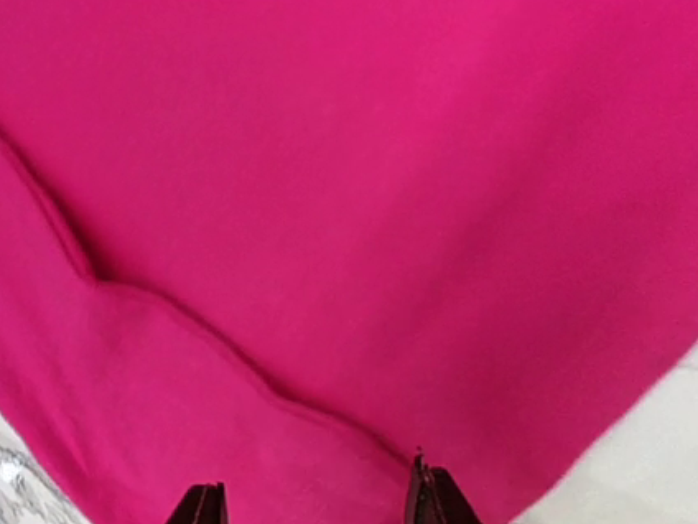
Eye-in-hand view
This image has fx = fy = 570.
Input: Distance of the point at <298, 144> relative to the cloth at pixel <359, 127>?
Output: approx. 1.6 centimeters
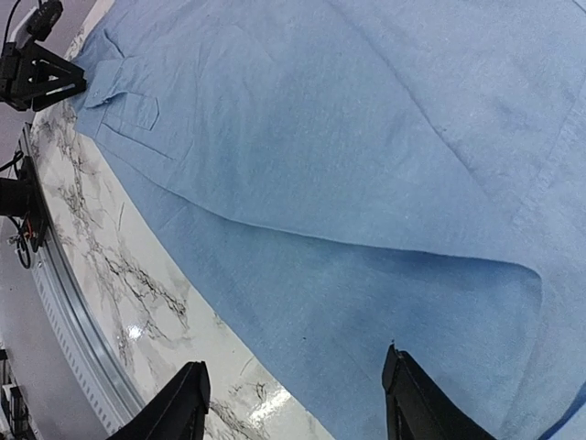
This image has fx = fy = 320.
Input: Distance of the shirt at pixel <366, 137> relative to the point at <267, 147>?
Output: approx. 6.5 centimeters
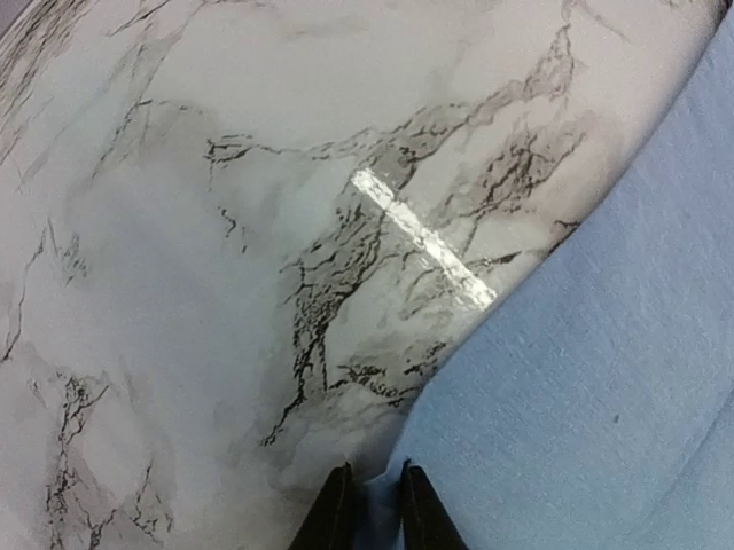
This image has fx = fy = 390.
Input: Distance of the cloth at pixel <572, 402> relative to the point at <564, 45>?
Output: approx. 10.9 centimeters
